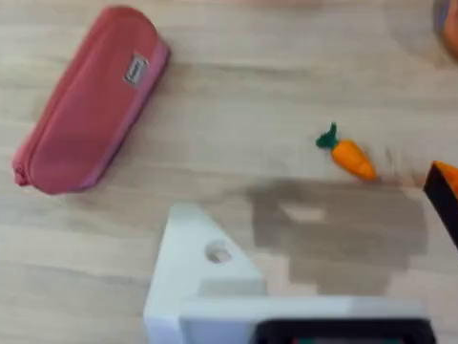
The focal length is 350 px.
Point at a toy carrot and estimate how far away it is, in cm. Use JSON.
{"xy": [351, 159], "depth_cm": 40.7}
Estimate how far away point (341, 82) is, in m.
0.44
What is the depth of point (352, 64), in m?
0.45
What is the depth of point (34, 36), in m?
0.53
